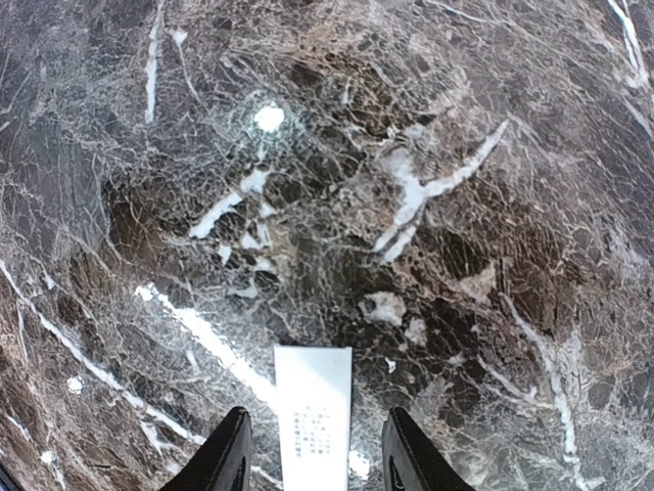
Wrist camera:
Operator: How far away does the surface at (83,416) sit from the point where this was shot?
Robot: 15.2 cm
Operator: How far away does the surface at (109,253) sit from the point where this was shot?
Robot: 14.0 cm
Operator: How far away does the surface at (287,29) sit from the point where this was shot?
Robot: 12.2 cm
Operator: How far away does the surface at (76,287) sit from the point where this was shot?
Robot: 14.5 cm
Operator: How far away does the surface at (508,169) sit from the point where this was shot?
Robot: 11.4 cm
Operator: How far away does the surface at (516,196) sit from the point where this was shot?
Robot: 11.4 cm
